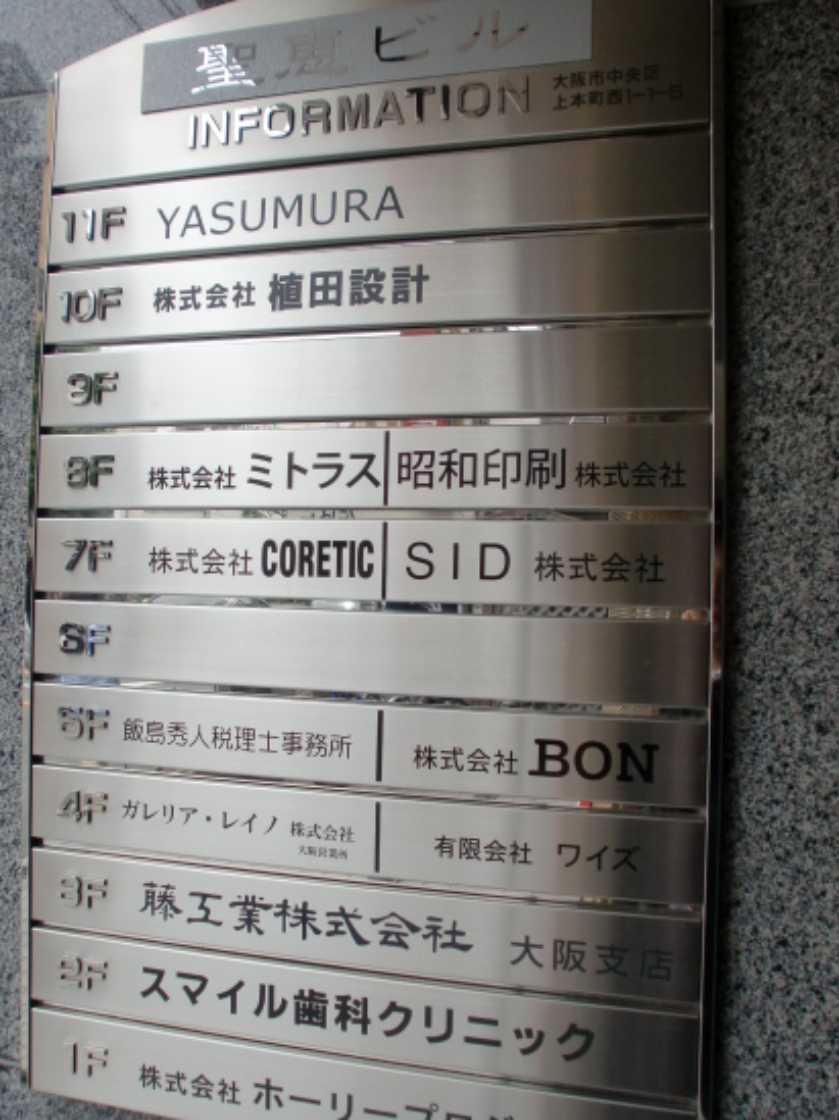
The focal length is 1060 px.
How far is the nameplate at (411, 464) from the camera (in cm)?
61.5
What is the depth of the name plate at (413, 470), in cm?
61.5
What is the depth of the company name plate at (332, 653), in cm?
61.4
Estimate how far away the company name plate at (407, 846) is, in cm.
61.3
